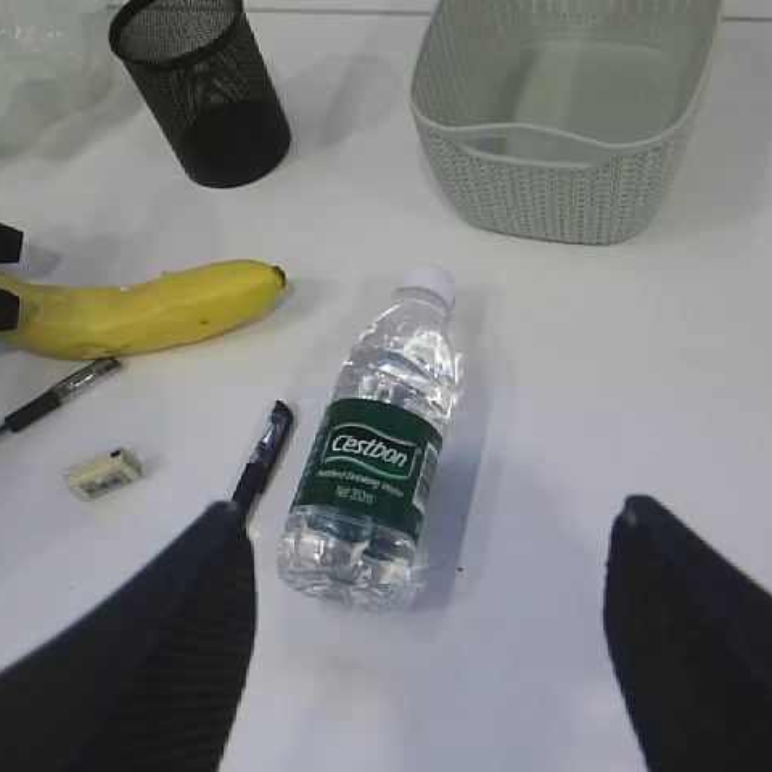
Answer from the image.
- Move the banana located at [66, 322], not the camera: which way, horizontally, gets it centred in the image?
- right
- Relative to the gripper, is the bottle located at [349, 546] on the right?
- no
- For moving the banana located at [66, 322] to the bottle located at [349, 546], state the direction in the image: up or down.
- down
